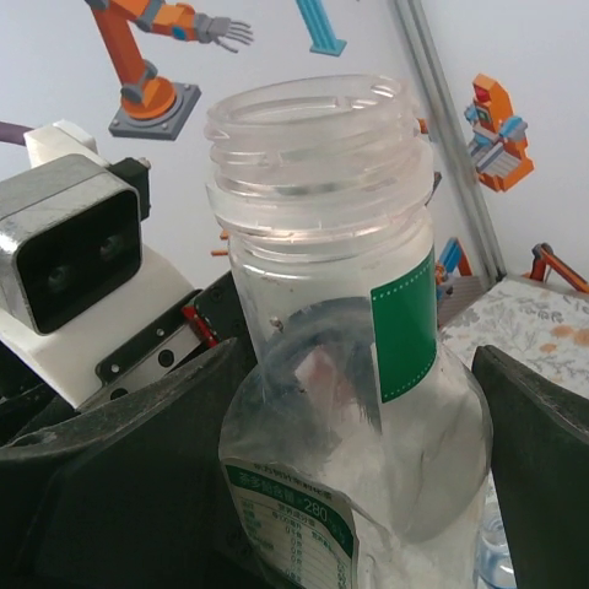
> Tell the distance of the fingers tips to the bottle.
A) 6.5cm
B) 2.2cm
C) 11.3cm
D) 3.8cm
A
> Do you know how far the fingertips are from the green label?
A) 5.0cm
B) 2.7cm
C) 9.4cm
A
